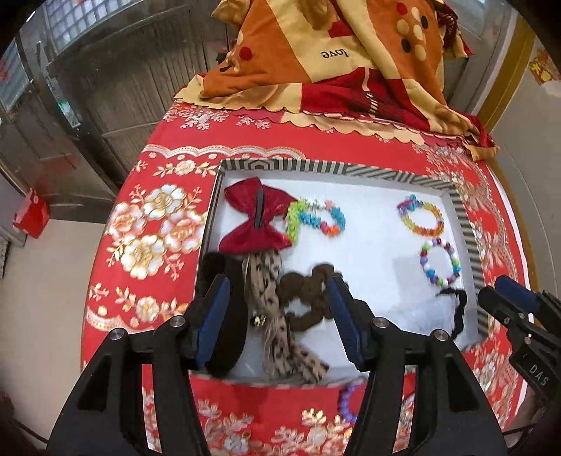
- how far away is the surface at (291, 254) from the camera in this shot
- about 0.226 m
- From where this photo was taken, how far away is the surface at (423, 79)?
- about 0.318 m
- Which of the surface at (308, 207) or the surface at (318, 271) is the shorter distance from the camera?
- the surface at (318, 271)
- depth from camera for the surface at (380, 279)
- about 0.214 m
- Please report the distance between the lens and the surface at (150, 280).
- about 0.212 m
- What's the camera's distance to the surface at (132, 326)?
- about 0.186 m
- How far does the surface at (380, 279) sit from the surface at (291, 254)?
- about 0.102 m
